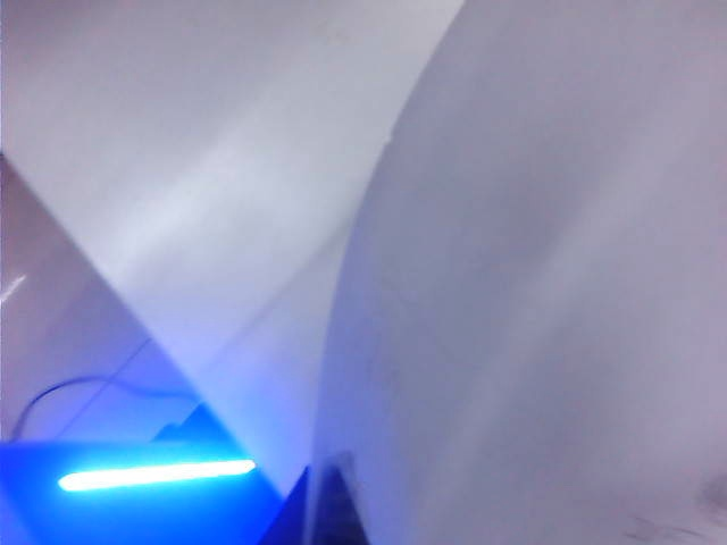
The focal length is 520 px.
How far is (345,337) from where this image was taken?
19.8 centimetres

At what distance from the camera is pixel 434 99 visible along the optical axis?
0.21 metres

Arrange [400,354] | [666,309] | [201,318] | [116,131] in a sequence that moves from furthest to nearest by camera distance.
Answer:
[116,131]
[201,318]
[400,354]
[666,309]

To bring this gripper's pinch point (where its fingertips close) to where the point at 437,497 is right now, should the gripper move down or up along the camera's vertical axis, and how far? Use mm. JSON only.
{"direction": "down", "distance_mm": 43}

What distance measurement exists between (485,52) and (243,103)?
0.11 metres

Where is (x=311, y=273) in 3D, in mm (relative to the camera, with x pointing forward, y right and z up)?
(205, -23, -1)

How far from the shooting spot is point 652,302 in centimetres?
16.9

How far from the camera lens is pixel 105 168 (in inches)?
9.71

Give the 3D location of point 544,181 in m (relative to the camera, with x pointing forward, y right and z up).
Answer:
(0.187, 0.063, 0.033)

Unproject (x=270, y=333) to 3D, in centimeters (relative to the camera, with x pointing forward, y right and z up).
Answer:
(20.5, -3.9, -2.5)

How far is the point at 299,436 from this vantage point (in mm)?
193

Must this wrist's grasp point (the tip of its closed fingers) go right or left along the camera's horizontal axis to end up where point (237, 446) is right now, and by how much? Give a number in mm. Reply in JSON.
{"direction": "left", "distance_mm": 42}

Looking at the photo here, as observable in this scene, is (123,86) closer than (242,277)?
No

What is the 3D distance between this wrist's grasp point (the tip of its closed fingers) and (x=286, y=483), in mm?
105

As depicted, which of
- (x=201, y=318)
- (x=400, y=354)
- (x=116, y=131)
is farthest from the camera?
(x=116, y=131)

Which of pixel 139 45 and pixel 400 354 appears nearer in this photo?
pixel 400 354

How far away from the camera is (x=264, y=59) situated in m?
0.23

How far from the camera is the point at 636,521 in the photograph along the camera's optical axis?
160 millimetres

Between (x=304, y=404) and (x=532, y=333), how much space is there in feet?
0.29

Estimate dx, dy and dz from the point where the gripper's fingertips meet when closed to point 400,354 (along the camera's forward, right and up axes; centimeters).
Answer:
(9.8, 2.0, 0.6)

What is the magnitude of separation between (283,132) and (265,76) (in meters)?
0.03

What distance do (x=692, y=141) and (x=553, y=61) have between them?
0.06m

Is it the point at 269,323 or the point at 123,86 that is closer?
the point at 269,323

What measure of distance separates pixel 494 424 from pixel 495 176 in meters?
0.09

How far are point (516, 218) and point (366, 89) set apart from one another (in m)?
0.08

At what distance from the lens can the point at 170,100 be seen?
0.24m

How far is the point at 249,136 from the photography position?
227mm
